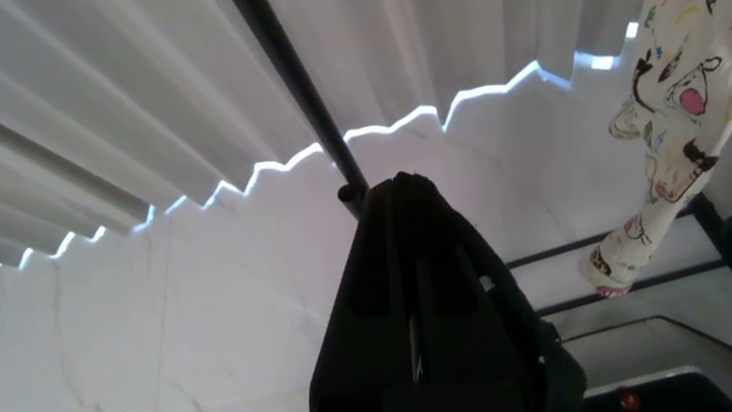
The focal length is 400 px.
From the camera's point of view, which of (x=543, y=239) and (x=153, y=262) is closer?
(x=543, y=239)

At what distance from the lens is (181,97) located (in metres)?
1.140

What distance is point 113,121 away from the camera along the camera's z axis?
110.5cm

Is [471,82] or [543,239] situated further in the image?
[471,82]

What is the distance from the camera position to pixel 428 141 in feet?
4.370

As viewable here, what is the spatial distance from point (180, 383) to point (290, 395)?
0.383m

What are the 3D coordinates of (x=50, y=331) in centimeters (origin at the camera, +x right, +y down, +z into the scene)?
(-116.0, 46.3, 144.7)

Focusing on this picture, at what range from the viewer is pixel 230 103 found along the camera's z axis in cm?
124.5

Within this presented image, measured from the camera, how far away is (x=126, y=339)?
1351 mm

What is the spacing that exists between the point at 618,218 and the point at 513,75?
1.899ft

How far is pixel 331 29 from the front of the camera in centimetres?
111.9

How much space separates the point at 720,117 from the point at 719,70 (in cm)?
2.9

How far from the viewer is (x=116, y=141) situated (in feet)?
3.832

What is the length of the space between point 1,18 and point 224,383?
41.59 inches

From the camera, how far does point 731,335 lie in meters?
0.908

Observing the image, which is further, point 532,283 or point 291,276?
point 291,276

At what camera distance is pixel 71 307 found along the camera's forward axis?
146.3 cm

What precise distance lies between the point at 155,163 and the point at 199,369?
67.8 cm

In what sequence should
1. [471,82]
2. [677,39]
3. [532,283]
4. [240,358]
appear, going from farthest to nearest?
[471,82] → [240,358] → [532,283] → [677,39]

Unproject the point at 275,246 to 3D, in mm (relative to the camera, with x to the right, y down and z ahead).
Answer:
(-302, 135, 1332)

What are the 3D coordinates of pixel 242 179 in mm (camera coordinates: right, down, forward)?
(-456, -99, 1468)

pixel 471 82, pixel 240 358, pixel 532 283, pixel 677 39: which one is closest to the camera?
pixel 677 39

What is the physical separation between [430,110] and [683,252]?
0.818 meters
